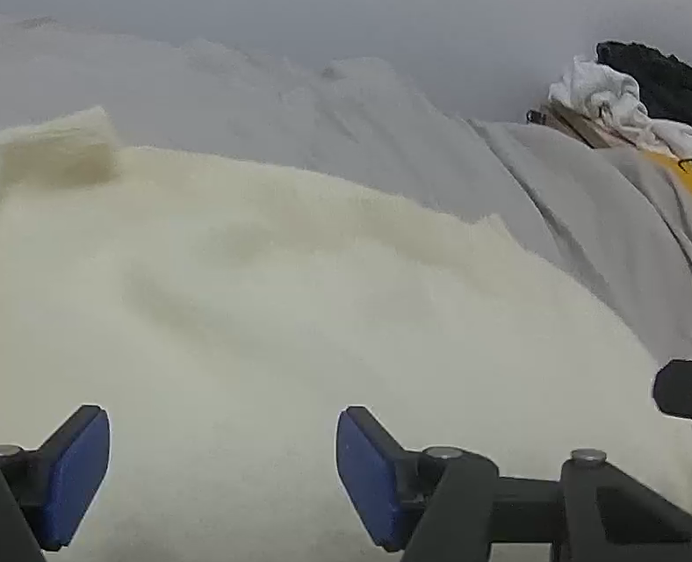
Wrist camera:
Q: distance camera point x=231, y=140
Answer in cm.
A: 64.6 centimeters
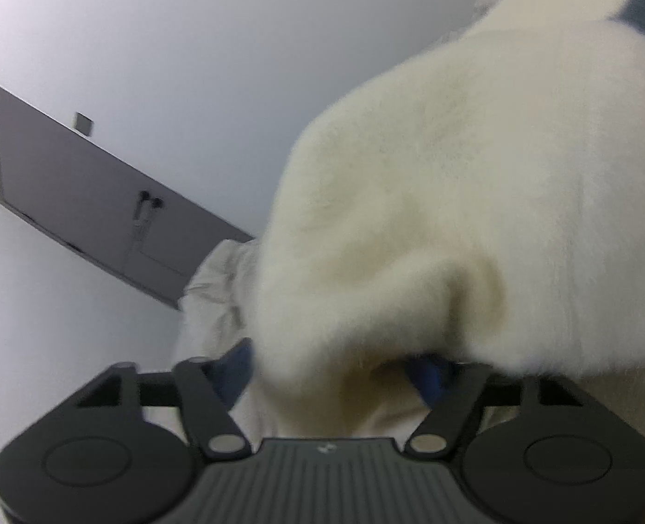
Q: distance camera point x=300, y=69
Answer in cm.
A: 94.0 centimeters
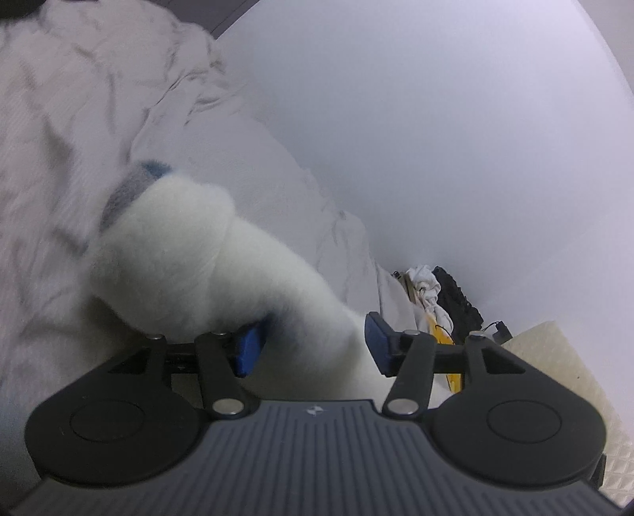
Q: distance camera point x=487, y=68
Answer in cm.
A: 110.1 centimeters
